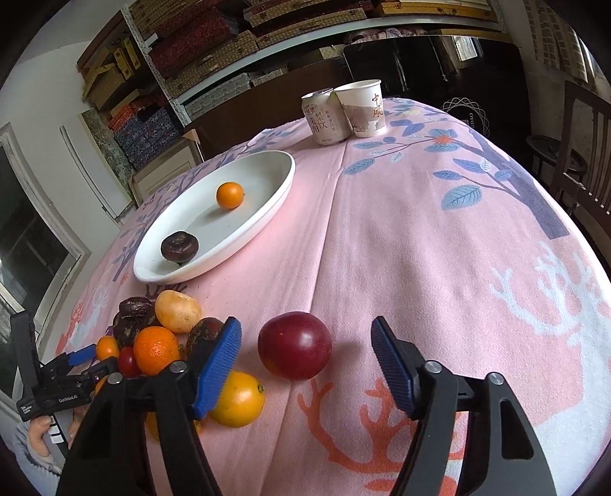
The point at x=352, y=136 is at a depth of 343 millimetres.
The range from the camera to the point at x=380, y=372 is 111 millimetres.
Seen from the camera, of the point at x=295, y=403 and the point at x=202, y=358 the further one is the point at x=295, y=403.
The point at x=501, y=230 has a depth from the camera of 125 millimetres.
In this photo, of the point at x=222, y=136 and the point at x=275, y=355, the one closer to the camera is the point at x=275, y=355.
